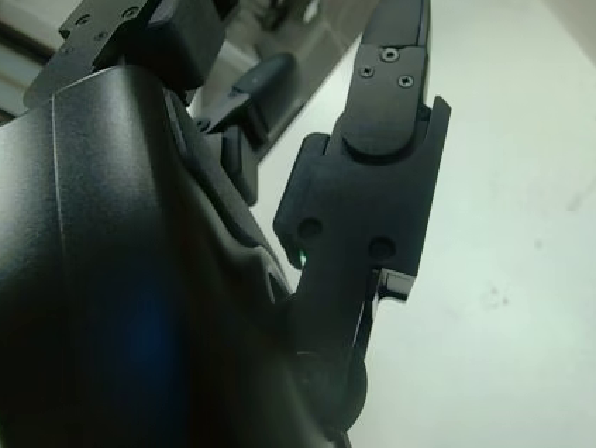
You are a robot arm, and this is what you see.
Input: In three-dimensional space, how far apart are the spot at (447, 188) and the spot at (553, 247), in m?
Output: 0.05 m
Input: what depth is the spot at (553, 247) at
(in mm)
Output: 143 mm from the camera.
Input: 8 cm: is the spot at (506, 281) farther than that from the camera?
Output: Yes.
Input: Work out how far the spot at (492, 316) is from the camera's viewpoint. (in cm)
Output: Approximately 15 cm.
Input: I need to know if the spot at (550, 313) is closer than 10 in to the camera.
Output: Yes.
